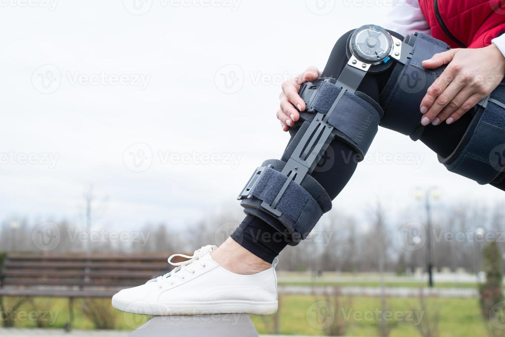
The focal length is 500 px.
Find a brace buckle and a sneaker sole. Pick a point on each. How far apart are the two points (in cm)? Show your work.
Brace buckle: pixel (251, 183), depth ≈ 77.1 cm
Sneaker sole: pixel (194, 307), depth ≈ 77.7 cm
Offset in the image plane ≈ 21.2 cm
Depth offset = 77.7 − 77.1 = 0.6 cm
Distance = √(offset in the image plane² + depth offset²) = √(21.2² + 0.6²) = 21.2 cm
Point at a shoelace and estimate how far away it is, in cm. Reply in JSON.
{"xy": [184, 265], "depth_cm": 83.6}
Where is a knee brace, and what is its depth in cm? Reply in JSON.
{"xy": [304, 154], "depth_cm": 73.9}
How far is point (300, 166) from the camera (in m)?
0.742
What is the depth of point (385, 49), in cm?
75.0
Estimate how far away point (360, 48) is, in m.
0.750
